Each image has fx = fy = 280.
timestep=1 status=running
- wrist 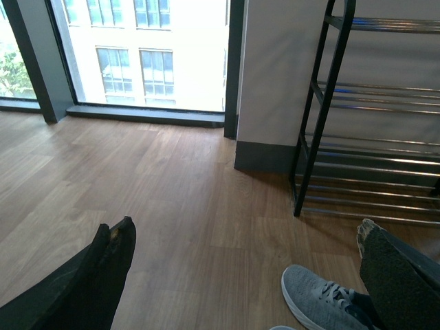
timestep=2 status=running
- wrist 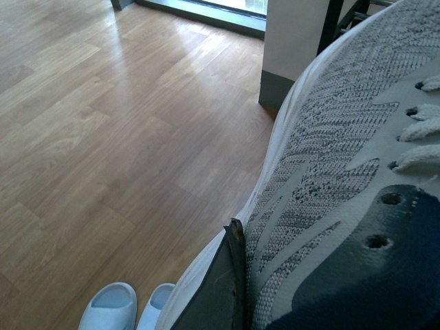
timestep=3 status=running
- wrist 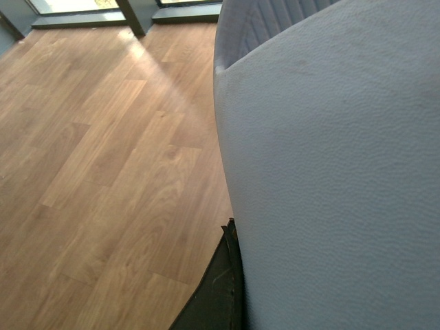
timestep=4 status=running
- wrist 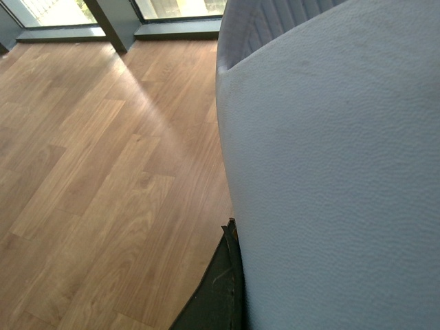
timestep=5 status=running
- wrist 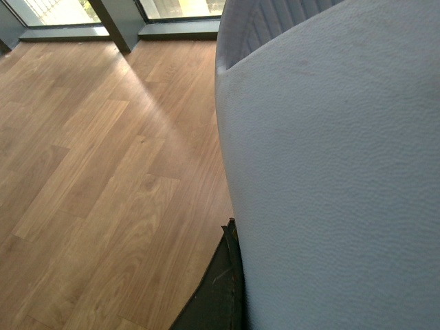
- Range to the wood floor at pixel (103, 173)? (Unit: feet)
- The depth is 2.8 ft.
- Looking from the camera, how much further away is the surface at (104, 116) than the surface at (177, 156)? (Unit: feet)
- Something like 0.7 ft.
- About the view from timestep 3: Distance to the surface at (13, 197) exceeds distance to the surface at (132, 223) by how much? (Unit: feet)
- Just about 0.6 ft.
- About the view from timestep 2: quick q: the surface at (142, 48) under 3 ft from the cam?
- No
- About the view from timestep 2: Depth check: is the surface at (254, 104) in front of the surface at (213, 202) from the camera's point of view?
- No
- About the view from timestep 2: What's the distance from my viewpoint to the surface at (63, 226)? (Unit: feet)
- The depth is 2.1 ft.
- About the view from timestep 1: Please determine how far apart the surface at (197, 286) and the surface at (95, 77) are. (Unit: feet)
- It comes to 3.9 ft.
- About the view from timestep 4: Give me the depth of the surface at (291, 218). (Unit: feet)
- Looks like 0.2 ft.
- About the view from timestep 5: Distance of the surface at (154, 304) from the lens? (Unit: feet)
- 1.9 ft from the camera.
